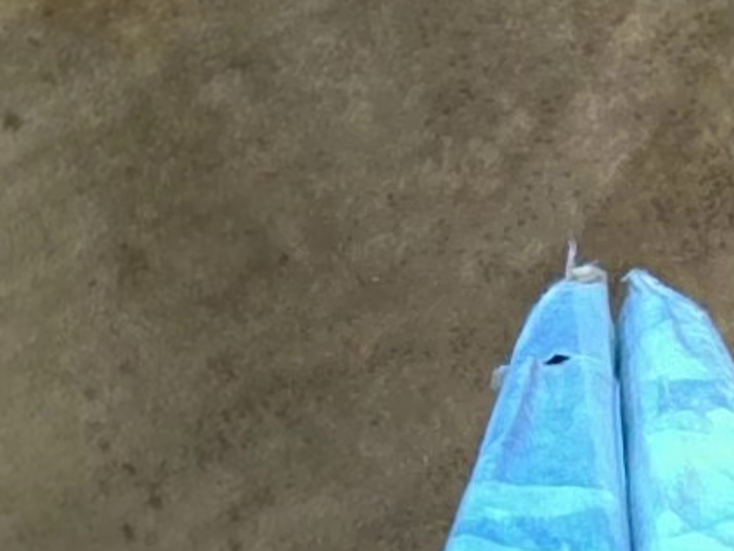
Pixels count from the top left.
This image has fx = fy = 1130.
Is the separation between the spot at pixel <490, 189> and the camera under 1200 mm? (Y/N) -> Y
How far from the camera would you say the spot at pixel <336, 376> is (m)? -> 0.553 m
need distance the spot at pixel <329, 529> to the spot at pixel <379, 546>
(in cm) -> 2.6 cm
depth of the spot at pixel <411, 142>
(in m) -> 0.547 m
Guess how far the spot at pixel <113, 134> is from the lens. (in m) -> 0.564 m
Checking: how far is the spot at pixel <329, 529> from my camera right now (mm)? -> 555 mm
